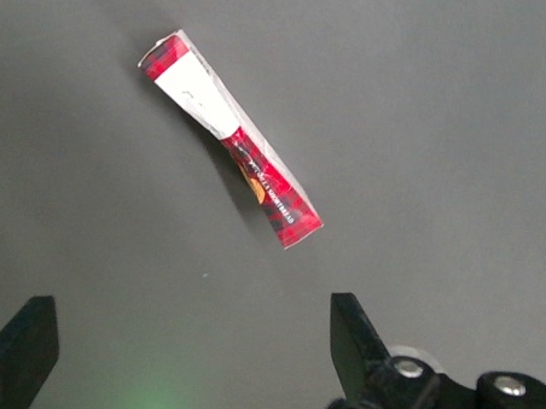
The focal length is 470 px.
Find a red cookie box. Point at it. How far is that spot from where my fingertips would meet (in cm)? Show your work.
Where the fingertips would meet: at (189, 298), depth: about 16.3 cm
Red cookie box: at (230, 139), depth: about 38.9 cm
Ahead = object depth - fingertip depth = 38.9 - 16.3 = 22.6 cm
Right of the fingertips: about 1.7 cm
Down from the fingertips: about -6.0 cm
Straight-line distance = sqrt(ahead^2 + right^2 + down^2) = sqrt(22.6^2 + 1.7^2 + (-6.0)^2) = 23.4 cm
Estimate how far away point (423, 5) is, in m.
0.465
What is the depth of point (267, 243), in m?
0.539
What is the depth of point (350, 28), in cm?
47.1
